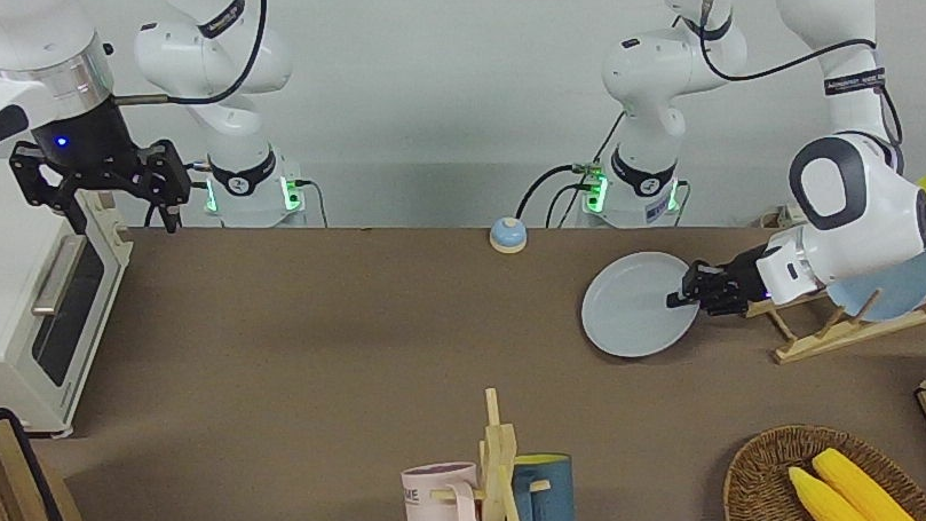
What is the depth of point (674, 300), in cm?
107.3
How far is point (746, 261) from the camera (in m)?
0.965
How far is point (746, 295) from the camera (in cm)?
98.0
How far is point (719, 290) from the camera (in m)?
1.009
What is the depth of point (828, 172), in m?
0.847
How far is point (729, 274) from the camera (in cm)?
98.3
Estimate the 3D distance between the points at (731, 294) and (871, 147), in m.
0.257
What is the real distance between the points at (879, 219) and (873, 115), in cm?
17.4
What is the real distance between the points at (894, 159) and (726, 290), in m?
0.258
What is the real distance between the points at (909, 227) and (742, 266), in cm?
20.4
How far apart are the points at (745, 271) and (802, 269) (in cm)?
7.8
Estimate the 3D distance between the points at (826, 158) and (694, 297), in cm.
26.7
